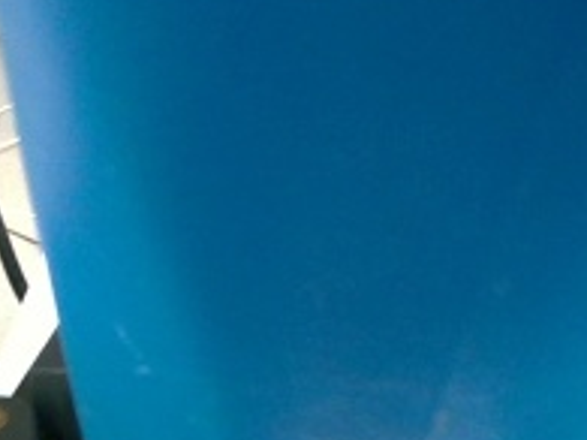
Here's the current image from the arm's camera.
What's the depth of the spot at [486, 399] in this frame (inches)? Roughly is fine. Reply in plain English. The spot at [486, 399] lies at roughly 2 inches from the camera.
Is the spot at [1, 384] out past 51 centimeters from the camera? No.
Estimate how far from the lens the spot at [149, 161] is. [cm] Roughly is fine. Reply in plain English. The spot at [149, 161] has a depth from the camera of 4 centimeters.
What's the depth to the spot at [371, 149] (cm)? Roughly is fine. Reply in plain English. In this image, the depth of the spot at [371, 149] is roughly 4 centimeters.
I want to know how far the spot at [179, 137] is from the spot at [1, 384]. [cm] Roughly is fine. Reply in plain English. The vector from the spot at [179, 137] to the spot at [1, 384] has a length of 33 centimeters.
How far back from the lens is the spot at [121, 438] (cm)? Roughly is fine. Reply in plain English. The camera sees the spot at [121, 438] at a depth of 6 centimeters.
